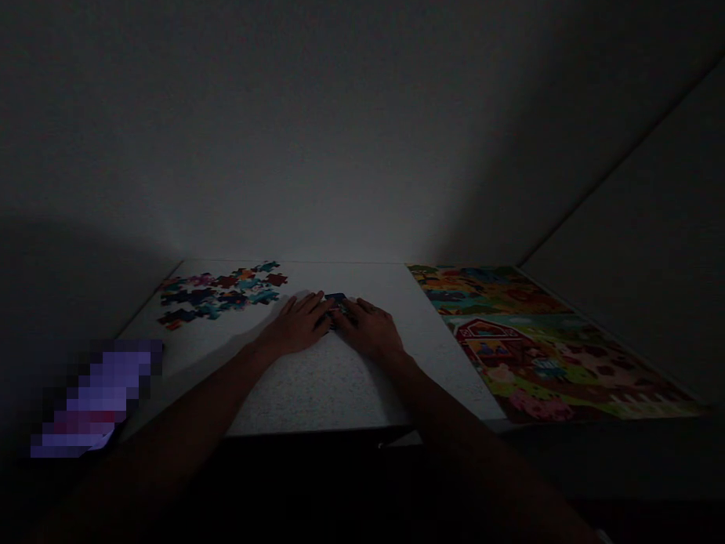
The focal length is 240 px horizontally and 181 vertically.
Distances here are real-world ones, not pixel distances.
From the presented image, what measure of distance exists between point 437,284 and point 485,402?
0.327 metres

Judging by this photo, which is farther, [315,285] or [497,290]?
[497,290]

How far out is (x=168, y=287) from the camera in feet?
1.519

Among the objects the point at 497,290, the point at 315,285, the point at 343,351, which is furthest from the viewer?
the point at 497,290

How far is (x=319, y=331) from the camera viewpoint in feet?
1.291

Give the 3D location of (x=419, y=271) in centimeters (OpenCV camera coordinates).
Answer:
(14.4, 0.1, 66.8)

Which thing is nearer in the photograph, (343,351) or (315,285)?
(343,351)

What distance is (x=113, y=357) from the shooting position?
281 mm

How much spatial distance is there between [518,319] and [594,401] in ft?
0.642

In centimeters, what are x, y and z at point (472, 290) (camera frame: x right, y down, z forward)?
(25.6, 6.0, 62.1)

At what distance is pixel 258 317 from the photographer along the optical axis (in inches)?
16.89

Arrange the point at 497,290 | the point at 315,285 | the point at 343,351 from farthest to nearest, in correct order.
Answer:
1. the point at 497,290
2. the point at 315,285
3. the point at 343,351

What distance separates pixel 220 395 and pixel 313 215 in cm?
53.3

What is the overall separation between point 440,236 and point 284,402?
0.601 m

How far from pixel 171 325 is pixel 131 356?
9.0 centimetres

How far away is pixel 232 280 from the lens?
0.511 metres

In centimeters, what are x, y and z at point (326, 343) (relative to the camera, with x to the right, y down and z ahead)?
(-6.2, 16.0, 39.9)

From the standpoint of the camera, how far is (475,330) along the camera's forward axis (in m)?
0.496

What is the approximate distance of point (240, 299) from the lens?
46.1 centimetres

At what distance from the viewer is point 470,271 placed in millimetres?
704

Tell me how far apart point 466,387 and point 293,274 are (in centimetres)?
42.8

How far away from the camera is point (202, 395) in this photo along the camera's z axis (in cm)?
25.2
